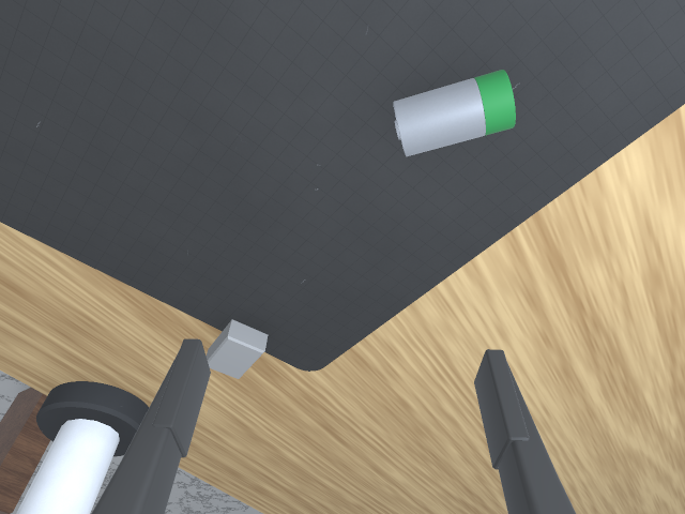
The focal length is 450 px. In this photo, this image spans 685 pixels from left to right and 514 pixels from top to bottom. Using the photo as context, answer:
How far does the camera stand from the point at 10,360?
1.186 feet

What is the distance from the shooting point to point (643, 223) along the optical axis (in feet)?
0.872

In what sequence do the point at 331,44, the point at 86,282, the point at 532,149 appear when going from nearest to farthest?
the point at 331,44 → the point at 532,149 → the point at 86,282

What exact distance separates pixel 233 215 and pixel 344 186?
67mm

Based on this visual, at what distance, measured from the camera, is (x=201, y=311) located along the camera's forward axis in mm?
318

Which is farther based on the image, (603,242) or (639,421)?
(639,421)

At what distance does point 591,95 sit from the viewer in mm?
216

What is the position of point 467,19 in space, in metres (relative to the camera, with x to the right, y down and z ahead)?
(0.054, -0.102, 0.196)

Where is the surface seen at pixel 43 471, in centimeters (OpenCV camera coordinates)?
(-22.7, 16.3, 34.5)

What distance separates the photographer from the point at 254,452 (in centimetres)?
45.4

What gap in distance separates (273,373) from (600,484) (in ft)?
1.266

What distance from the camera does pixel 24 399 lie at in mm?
1430

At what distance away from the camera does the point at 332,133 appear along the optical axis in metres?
0.230

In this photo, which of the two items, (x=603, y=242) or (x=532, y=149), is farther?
(x=603, y=242)

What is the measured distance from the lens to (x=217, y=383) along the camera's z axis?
37.8 centimetres

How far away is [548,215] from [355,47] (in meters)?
0.146

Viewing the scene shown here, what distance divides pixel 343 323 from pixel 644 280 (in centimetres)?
20.1
